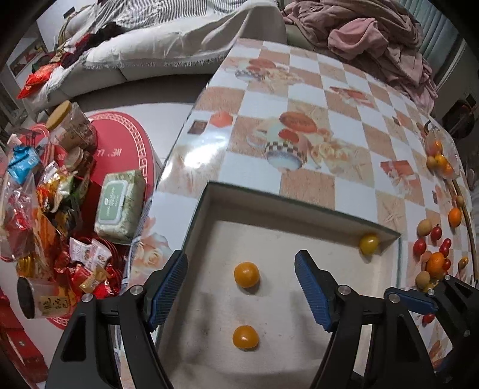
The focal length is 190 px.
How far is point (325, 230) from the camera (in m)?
0.17
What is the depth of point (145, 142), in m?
0.44
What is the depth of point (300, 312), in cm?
14.3
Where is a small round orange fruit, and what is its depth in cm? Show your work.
Pixel: (247, 273)
Opposite edges: (234, 277), (259, 272)
Apparent span = √((259 − 234)² + (277 − 272)²) = 25 px
Actual span ≈ 2.0 cm
Distance = focal length × actual span / apparent span = 190 × 2.0 / 25 = 15.2 cm
